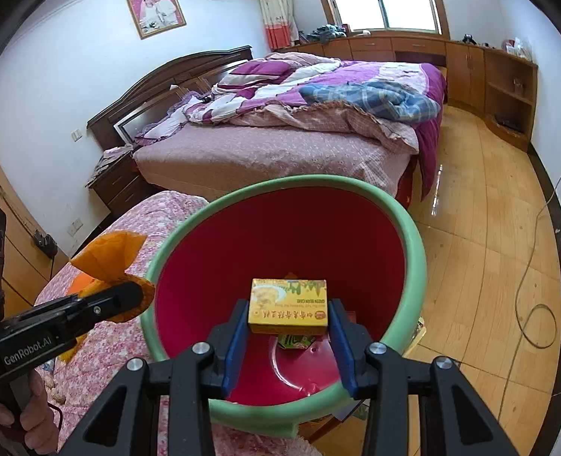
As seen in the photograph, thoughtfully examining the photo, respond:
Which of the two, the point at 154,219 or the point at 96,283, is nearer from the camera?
the point at 96,283

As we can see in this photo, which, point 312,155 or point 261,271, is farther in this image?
point 312,155

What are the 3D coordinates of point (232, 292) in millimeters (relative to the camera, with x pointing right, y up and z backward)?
(-67, -88, -306)

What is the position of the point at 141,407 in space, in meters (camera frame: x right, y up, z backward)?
(-0.044, -0.054, -0.045)

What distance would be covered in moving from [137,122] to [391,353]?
2.328 metres

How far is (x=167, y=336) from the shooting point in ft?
0.550

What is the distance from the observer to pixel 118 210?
1.562 meters

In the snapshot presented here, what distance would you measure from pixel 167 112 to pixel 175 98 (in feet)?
0.616

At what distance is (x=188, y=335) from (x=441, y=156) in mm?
1567

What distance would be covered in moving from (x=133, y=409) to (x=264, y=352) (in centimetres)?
31.9

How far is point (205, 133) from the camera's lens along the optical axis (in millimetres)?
1085

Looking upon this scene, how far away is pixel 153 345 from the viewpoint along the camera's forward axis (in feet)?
0.471

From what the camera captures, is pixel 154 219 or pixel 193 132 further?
pixel 193 132

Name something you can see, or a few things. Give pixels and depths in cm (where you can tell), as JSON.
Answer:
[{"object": "cable", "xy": [555, 324]}, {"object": "orange paper", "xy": [106, 252], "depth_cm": 11.4}, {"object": "bed", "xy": [268, 155], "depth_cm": 65.2}, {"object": "green packet", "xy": [294, 341]}]

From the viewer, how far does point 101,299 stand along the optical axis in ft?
0.345

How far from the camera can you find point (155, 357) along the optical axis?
0.446ft

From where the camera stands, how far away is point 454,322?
21.17 inches

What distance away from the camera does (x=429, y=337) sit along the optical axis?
53.9 cm
